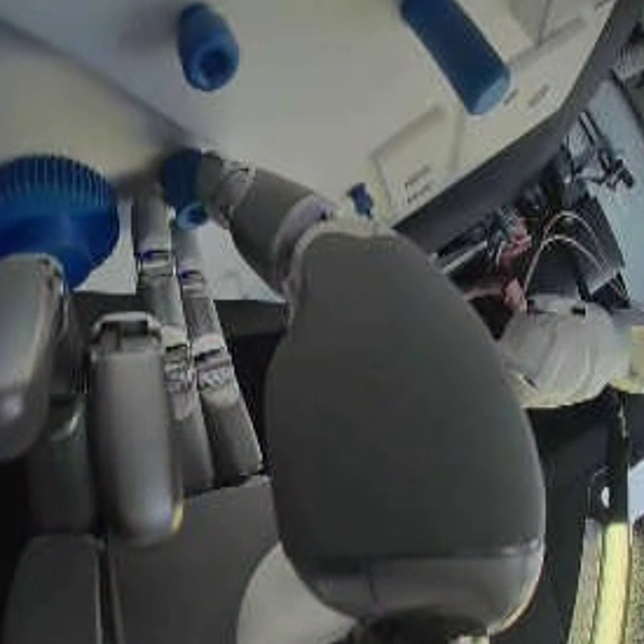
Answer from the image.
Report the depth value at the ridged blue knob near 43,216. [centimetres]
7.5 cm

Report the depth value at pixel 249,97. [centimetres]
9.3 cm

Find the distance between pixel 483,43 and the camera. [centimetres]
7.4 cm

Of the two, pixel 282,141 and pixel 357,169, which one is farther back?
pixel 357,169

I'm wondering how far pixel 249,97 is from the ridged blue knob near 43,216. [centimetres]
7.8 cm

Can you tell how far pixel 8,153 is from the camera in centimetres?
6.0 cm

